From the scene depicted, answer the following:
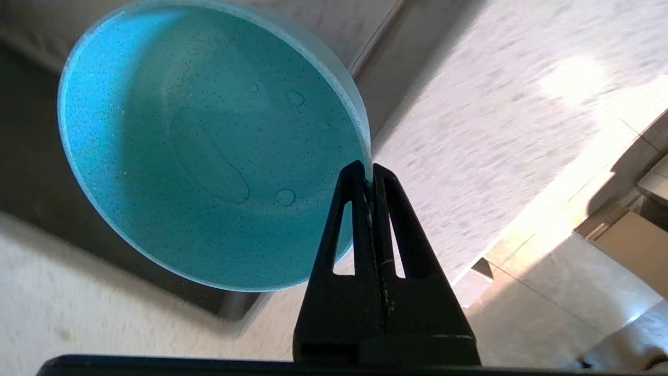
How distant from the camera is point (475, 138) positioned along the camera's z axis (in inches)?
7.46

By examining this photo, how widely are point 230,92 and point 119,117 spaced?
0.05 meters

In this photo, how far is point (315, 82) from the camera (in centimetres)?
15.3

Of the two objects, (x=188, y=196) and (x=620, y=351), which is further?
(x=620, y=351)

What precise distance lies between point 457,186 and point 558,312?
56.64 inches

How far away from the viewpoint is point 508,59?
0.567ft

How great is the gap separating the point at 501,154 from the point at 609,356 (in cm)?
168.9

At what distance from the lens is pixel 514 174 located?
196 mm

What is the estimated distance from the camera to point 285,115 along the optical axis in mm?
169

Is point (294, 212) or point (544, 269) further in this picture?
point (544, 269)

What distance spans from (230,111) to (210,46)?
0.106ft

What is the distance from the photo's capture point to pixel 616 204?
42.95 inches

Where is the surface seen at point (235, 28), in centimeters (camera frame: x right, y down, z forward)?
(-4.3, -6.8, 14.2)

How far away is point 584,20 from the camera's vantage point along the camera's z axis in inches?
6.46

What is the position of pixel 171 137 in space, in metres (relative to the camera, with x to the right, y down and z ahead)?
(-0.085, -0.027, 0.173)

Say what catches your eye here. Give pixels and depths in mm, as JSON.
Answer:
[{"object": "blue bowl", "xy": [198, 141], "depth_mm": 177}]

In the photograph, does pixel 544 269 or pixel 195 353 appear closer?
pixel 195 353

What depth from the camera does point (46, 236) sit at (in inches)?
9.77
